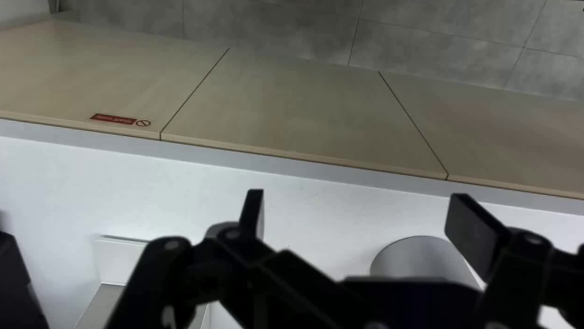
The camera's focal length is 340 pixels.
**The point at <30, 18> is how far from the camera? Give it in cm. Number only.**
103.8

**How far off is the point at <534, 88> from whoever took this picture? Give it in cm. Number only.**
137.7

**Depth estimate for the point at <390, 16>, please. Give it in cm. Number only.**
124.3

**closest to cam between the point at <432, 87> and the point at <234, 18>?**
point at <432, 87>

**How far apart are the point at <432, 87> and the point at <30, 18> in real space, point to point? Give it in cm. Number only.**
125.2

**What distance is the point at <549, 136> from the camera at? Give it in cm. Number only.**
82.6

